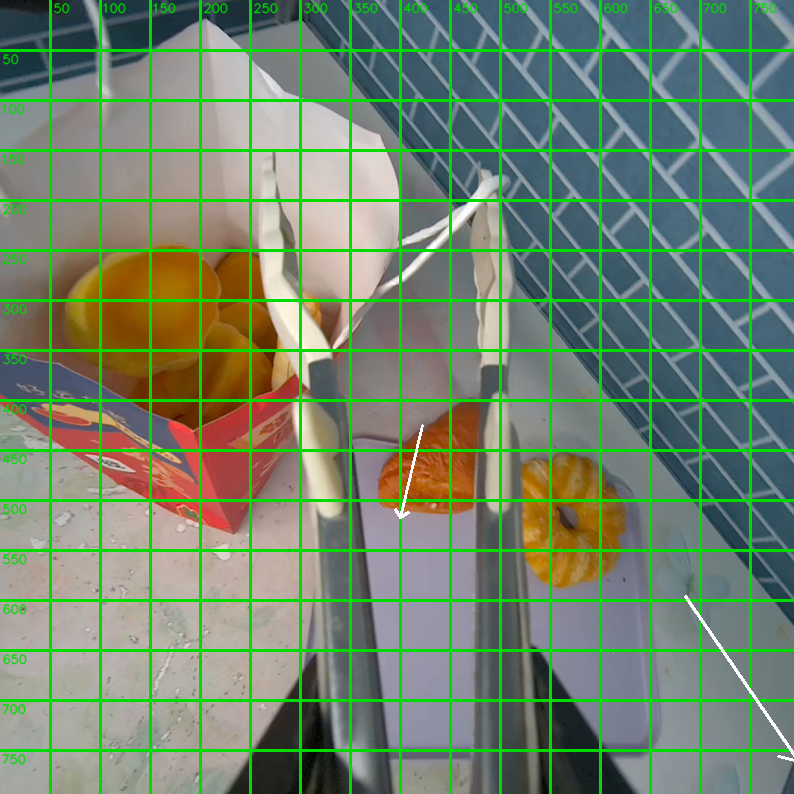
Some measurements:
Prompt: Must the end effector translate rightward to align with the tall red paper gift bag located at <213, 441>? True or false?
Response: False

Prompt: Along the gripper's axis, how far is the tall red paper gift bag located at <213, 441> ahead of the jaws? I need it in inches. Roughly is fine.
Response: 5 in

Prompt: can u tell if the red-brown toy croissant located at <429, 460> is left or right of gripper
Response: Right

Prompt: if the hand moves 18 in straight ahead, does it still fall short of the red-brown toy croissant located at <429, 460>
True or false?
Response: False

